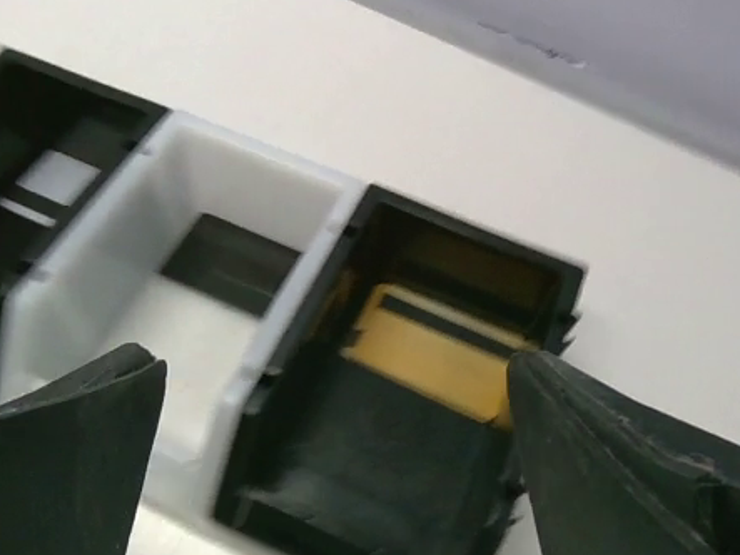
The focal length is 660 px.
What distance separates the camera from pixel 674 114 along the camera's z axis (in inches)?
20.12

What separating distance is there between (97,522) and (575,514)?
0.08m

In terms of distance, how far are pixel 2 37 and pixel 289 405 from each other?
15.61 inches

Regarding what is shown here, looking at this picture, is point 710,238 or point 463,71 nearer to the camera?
point 710,238

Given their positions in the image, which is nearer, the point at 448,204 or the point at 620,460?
the point at 620,460

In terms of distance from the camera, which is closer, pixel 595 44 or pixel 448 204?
pixel 448 204

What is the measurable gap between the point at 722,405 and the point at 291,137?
12.82 inches

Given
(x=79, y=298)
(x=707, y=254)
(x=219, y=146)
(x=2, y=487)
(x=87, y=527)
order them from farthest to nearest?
(x=707, y=254) → (x=219, y=146) → (x=79, y=298) → (x=87, y=527) → (x=2, y=487)

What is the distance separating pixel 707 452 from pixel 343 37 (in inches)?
19.54

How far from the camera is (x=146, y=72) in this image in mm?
486

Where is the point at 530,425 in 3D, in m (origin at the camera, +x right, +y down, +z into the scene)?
(0.033, 0.031, 0.134)

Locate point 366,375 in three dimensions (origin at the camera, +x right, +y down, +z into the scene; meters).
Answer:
(-0.001, 0.055, 0.358)

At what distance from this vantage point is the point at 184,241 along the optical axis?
391 millimetres

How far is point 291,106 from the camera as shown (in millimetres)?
481

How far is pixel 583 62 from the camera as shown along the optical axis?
20.54 inches

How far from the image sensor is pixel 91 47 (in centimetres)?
49.6

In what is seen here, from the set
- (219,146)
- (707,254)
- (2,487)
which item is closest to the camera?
(2,487)

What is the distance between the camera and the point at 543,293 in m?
0.34

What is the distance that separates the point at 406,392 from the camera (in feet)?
1.16

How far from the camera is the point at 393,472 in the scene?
331 mm

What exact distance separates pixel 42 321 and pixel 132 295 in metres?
0.07

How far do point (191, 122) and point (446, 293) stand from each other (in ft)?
0.56

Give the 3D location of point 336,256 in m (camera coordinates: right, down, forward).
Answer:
(-0.015, -0.009, 0.311)
